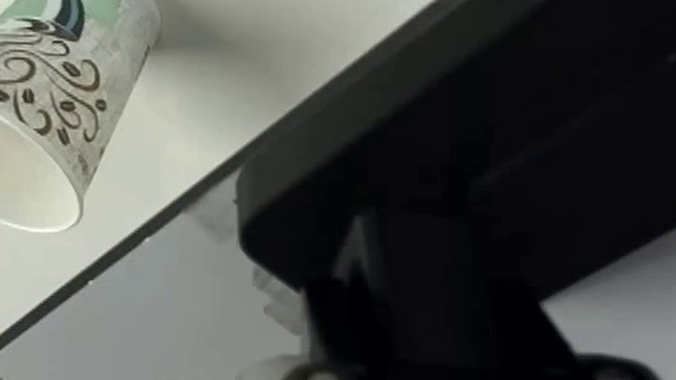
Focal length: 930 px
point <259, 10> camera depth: 17.0 in
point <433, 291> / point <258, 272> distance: 2.7 in
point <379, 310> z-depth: 5.8 in
